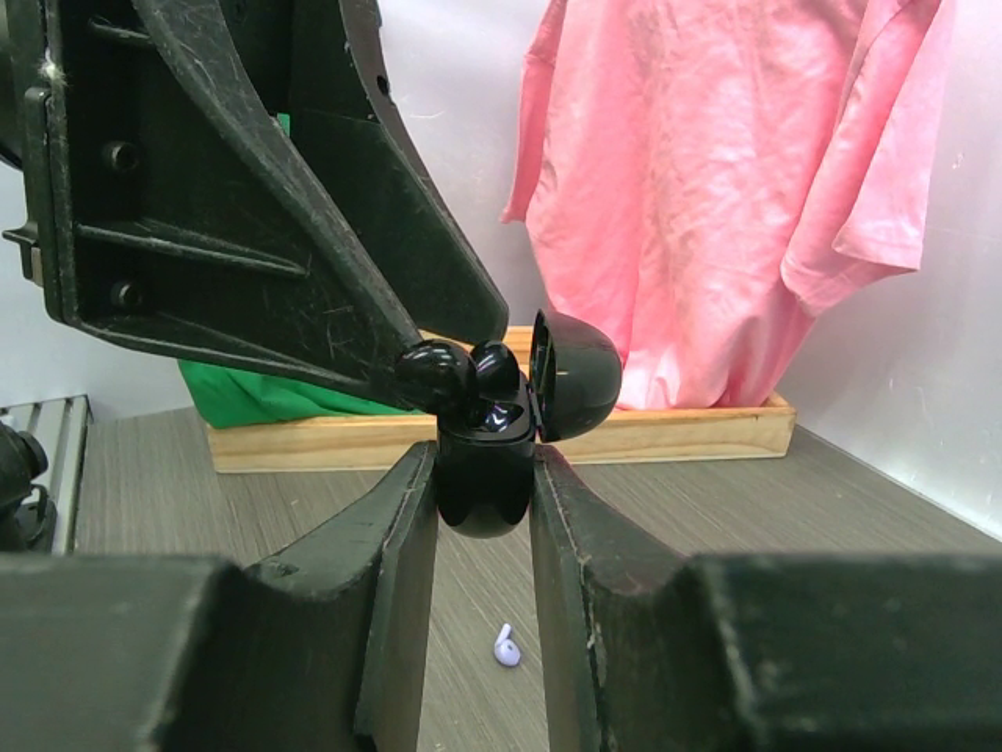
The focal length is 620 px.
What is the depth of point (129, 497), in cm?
53.7
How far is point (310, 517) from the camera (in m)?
0.52
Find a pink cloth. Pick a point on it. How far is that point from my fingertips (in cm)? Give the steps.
Where the fingertips would meet: at (483, 456), depth: about 14.9 cm
Pink cloth: at (725, 155), depth: about 54.3 cm
Forward = object depth - fingertip depth = 54.3 - 14.9 = 39.4 cm
Right of the fingertips: about 20.9 cm
Down from the fingertips: about -22.0 cm
Distance = sqrt(forward^2 + right^2 + down^2) = sqrt(39.4^2 + 20.9^2 + (-22.0)^2) = 49.7 cm
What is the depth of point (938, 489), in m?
0.59
